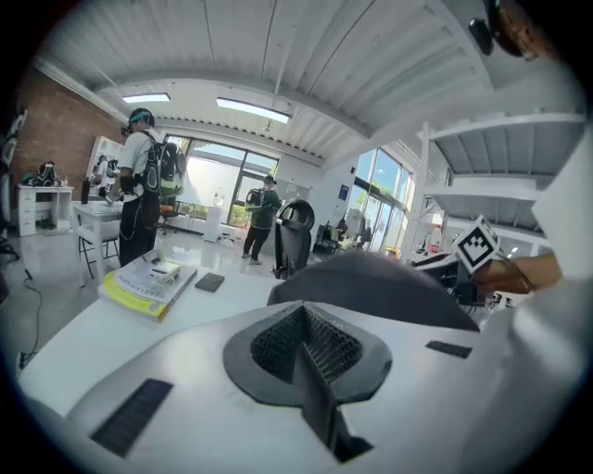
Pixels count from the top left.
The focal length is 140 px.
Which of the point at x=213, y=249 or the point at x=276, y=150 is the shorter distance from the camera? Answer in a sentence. The point at x=213, y=249 sits closer.
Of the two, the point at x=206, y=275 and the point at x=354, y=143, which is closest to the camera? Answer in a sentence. The point at x=206, y=275 is the nearer one.
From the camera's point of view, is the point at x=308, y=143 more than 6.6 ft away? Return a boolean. true
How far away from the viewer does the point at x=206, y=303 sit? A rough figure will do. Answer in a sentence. It's roughly 1 ft from the lens.
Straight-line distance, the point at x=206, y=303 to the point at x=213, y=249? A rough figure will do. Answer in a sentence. I get 9 ft.
